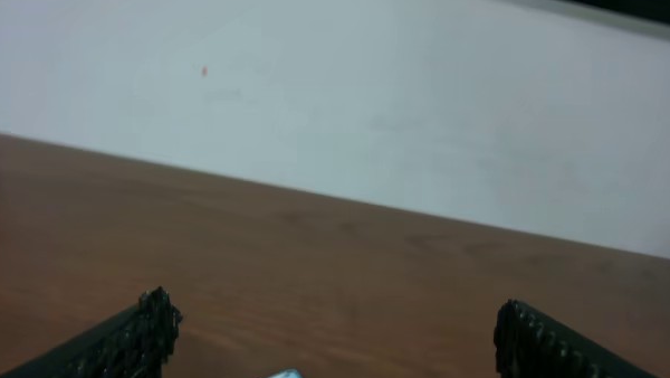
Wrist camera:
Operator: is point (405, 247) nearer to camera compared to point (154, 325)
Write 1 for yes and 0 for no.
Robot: 0
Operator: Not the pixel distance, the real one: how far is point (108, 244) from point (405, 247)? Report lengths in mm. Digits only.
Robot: 383
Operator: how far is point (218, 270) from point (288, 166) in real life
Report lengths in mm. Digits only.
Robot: 257
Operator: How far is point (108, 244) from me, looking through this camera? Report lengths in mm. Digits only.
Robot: 406
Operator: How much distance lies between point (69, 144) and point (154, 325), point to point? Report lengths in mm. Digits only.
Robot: 657
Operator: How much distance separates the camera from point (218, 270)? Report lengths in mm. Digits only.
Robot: 405
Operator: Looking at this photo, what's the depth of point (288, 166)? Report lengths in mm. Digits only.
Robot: 621
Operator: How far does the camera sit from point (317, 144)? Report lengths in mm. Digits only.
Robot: 605
